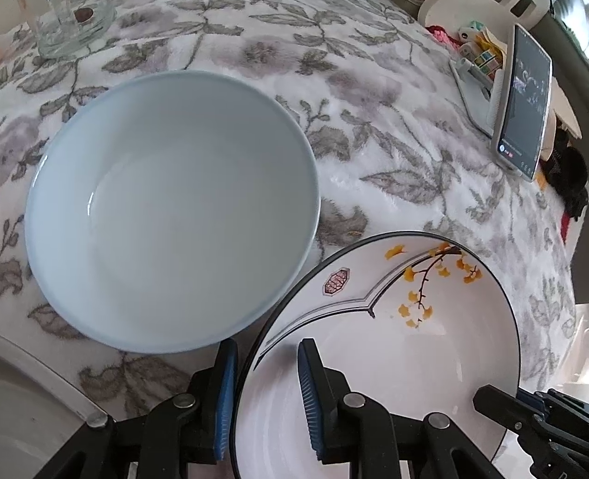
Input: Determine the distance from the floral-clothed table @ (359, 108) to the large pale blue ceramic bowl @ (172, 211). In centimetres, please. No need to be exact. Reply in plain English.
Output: The 3D distance between the floral-clothed table @ (359, 108) and the large pale blue ceramic bowl @ (172, 211) comes to 15 centimeters.
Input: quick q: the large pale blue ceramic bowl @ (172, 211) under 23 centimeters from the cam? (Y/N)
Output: Y
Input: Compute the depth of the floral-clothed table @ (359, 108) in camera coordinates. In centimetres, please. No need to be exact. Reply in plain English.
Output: The camera is separated from the floral-clothed table @ (359, 108) by 19 centimeters.
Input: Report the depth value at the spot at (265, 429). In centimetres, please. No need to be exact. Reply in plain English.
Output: The camera is separated from the spot at (265, 429) by 11 centimeters.
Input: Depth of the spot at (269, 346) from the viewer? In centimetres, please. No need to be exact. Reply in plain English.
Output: Measured from the camera, the spot at (269, 346) is 11 centimeters away.
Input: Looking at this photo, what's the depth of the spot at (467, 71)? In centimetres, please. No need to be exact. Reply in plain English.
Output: The range from the camera to the spot at (467, 71) is 26 centimeters.
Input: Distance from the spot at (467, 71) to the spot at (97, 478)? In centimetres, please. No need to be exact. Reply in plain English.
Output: The straight-line distance between the spot at (97, 478) and the spot at (467, 71) is 43 centimeters.
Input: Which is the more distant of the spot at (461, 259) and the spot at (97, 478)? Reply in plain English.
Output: Of the pair the spot at (461, 259) and the spot at (97, 478), the one farther out is the spot at (461, 259).
